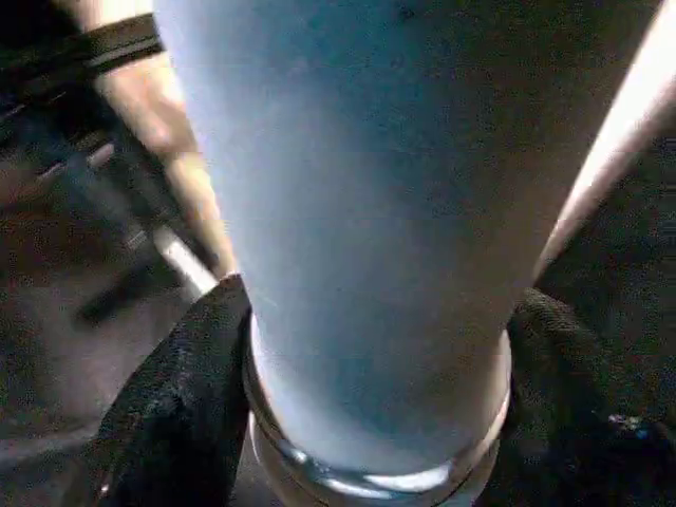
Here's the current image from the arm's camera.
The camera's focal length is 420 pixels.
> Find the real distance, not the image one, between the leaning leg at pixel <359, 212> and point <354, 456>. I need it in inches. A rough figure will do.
about 2 inches
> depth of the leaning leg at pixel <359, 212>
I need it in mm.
about 45 millimetres
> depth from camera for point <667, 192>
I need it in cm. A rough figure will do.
about 19 centimetres
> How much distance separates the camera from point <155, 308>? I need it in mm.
about 172 millimetres
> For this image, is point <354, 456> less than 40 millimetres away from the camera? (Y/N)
N
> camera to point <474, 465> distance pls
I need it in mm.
about 77 millimetres
